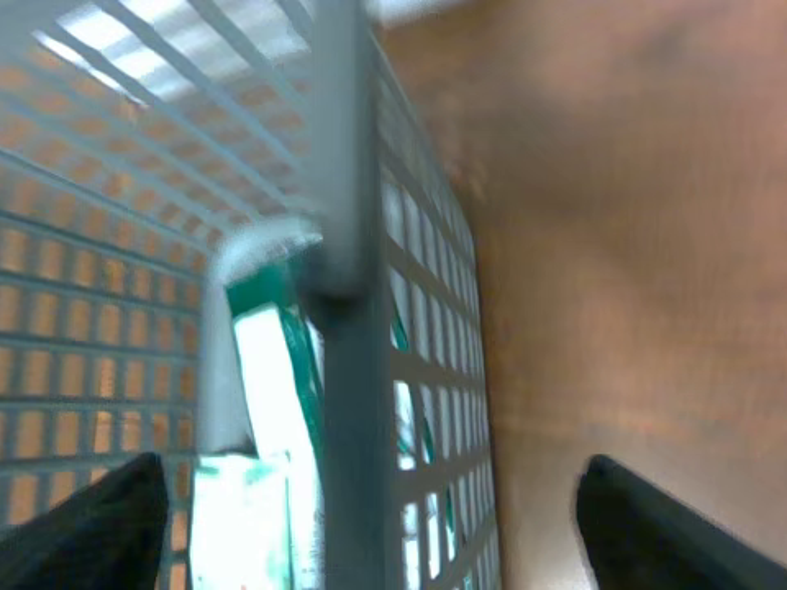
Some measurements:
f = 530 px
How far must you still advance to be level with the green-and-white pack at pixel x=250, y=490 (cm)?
The green-and-white pack at pixel x=250, y=490 is 20.1 centimetres ahead.
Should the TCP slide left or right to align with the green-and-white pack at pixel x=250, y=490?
It's left for the green-and-white pack at pixel x=250, y=490.
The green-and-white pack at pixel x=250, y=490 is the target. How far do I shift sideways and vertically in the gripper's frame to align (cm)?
Go 8.2 centimetres to the left and 21.3 centimetres down.
